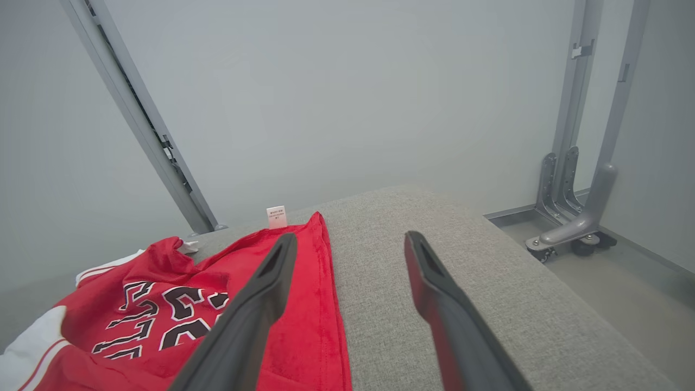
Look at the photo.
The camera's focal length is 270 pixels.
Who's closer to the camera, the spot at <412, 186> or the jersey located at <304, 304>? jersey located at <304, 304>
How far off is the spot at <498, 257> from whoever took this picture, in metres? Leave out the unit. 0.278
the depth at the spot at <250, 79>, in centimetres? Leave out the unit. 57.3
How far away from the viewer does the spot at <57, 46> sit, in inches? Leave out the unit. 19.3
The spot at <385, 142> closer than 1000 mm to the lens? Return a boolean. True
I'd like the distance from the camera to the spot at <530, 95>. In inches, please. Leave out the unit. 25.1
